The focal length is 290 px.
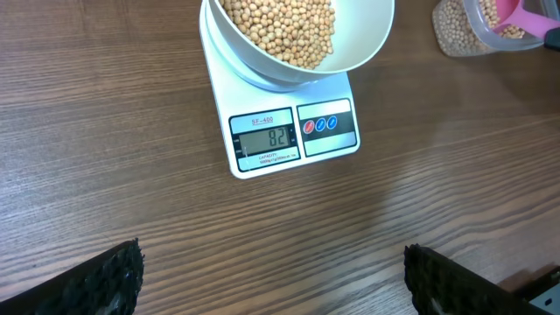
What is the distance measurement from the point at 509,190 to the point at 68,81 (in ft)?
1.87

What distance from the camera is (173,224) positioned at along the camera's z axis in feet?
0.87

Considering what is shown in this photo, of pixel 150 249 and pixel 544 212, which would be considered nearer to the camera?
pixel 150 249

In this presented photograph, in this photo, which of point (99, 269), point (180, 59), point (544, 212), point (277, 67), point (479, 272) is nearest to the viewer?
point (99, 269)

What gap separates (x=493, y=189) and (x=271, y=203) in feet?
1.11

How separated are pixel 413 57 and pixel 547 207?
0.33 m

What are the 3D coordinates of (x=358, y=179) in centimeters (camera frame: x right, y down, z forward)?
(9.1, 2.6, 33.6)

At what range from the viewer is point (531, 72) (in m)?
0.47

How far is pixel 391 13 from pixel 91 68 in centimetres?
27.5

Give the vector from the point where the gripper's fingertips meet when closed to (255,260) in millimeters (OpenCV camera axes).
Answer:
(-26, 69, 190)

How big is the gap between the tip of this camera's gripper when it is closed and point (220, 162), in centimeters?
20.2

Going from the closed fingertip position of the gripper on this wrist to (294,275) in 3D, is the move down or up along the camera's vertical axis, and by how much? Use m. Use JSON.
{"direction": "down", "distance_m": 0.089}

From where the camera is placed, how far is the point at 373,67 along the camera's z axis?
1.195 ft

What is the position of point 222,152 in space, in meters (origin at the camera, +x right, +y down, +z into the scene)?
(-0.060, -0.006, 0.287)

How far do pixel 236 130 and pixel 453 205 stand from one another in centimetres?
30.9

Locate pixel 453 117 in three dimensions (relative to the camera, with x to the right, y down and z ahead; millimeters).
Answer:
(244, -58, 401)

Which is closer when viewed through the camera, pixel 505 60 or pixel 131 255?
pixel 131 255

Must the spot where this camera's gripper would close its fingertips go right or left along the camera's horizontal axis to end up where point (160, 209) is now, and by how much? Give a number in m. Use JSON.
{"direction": "left", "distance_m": 0.111}

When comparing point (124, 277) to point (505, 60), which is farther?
point (505, 60)

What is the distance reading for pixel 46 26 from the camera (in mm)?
250

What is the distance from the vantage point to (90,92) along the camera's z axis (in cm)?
25.5

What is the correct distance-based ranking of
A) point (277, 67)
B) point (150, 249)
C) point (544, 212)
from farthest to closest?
point (544, 212) > point (150, 249) > point (277, 67)

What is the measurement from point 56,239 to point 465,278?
0.29m

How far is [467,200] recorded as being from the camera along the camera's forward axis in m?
0.39

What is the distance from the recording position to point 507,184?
42.2cm

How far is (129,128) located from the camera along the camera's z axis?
261 millimetres

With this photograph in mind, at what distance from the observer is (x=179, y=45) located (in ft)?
0.94
